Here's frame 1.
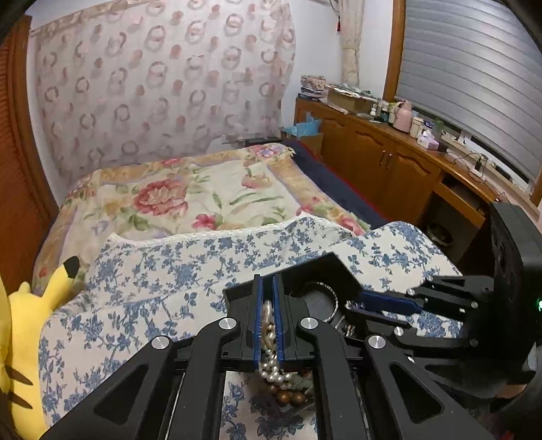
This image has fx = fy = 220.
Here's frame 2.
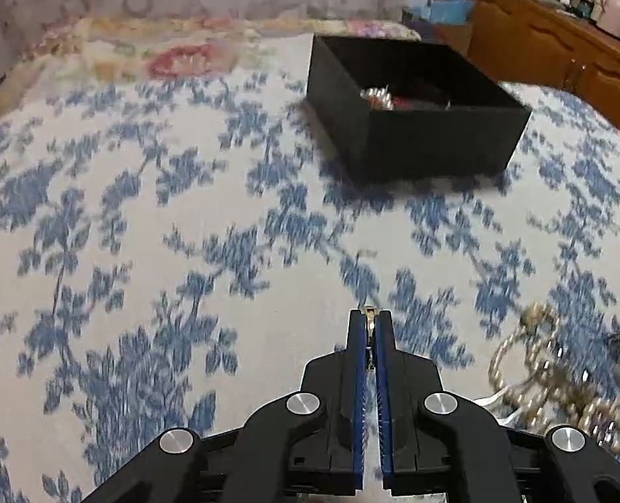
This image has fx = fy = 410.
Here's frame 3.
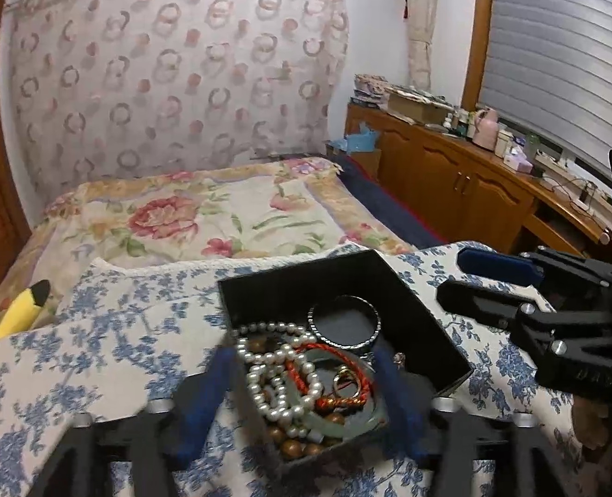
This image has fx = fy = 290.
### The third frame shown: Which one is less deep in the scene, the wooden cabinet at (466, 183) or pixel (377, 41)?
wooden cabinet at (466, 183)

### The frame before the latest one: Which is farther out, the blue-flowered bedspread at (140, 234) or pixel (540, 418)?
blue-flowered bedspread at (140, 234)

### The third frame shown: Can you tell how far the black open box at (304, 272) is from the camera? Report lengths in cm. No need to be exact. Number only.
21

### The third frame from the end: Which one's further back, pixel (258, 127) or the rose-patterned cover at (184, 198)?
pixel (258, 127)

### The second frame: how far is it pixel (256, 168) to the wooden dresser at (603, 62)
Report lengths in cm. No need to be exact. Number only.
149

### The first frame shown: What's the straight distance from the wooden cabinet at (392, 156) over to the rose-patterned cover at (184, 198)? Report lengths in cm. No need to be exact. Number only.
127

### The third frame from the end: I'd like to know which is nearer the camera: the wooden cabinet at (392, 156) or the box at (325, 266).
box

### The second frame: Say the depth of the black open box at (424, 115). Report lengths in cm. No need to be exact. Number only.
23

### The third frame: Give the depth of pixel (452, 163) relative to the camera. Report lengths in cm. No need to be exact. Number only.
133

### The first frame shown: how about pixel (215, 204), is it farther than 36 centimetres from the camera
yes

